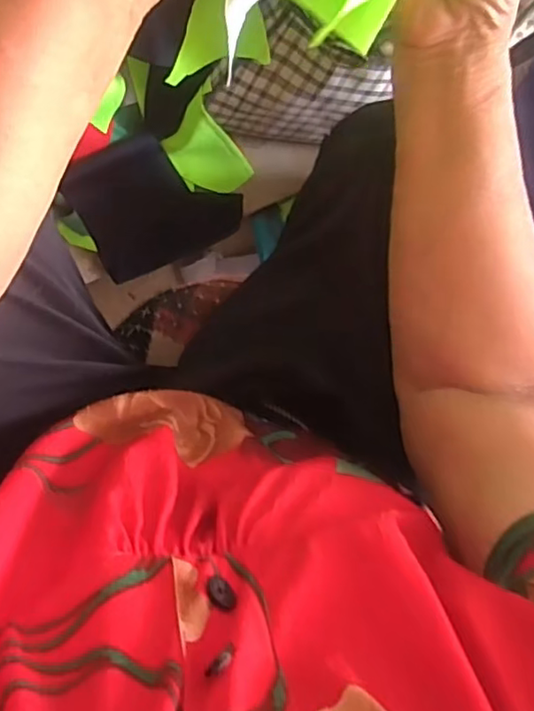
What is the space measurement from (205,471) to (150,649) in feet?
0.417

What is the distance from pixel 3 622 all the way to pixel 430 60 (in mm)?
324

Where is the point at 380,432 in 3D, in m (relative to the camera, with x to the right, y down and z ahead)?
(0.061, 0.037, 0.412)

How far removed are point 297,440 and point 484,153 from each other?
0.193m

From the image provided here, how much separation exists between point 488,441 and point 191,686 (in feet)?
0.596

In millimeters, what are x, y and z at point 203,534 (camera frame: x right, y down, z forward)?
(-31, 70, 287)

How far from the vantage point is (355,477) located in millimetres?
348

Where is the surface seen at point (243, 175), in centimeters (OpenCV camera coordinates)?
(-3.0, -21.1, 67.9)

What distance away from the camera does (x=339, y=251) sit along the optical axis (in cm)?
41.5

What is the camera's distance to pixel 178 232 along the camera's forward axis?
0.692m

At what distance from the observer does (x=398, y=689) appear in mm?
229

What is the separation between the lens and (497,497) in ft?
1.059

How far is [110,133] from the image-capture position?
23.26 inches

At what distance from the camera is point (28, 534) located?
10.63 inches

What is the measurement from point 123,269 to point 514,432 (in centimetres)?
47.6

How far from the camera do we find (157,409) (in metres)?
0.383

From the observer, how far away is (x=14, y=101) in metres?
0.183
